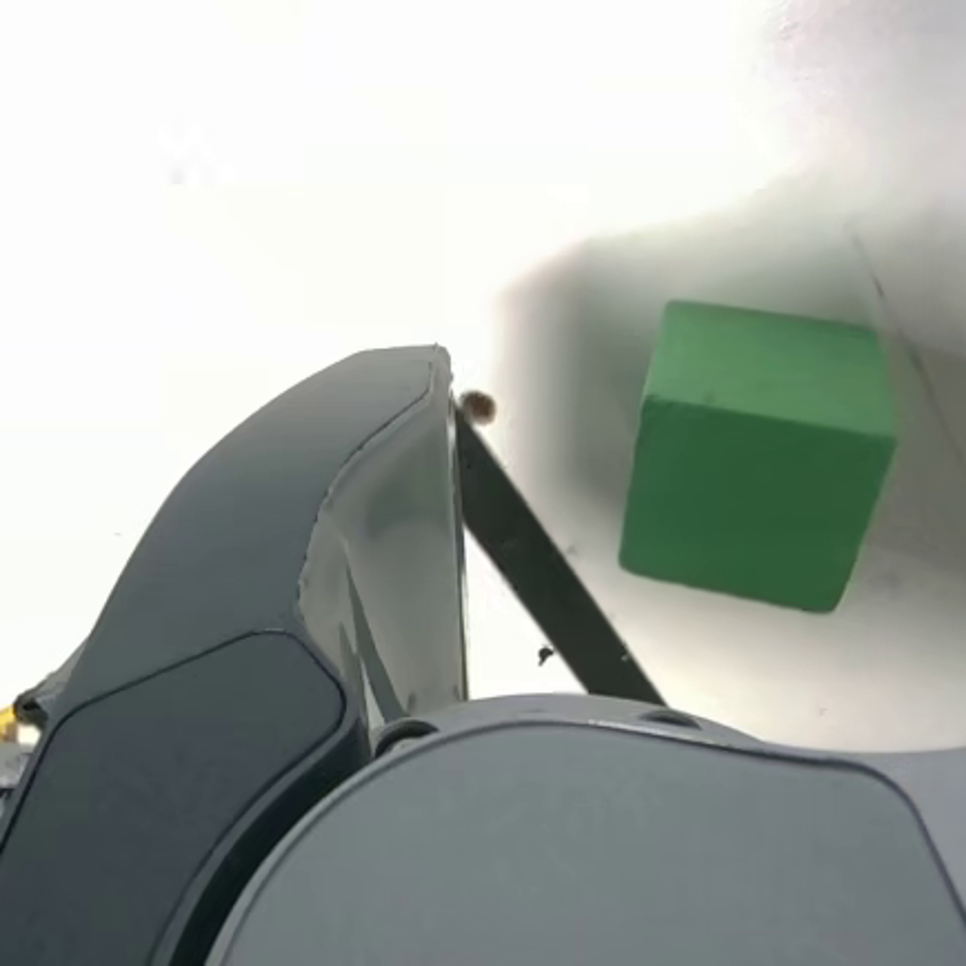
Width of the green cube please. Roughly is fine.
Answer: About 0.04 metres.
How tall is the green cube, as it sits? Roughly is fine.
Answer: About 0.04 metres.
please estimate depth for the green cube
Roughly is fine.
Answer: About 0.14 metres.
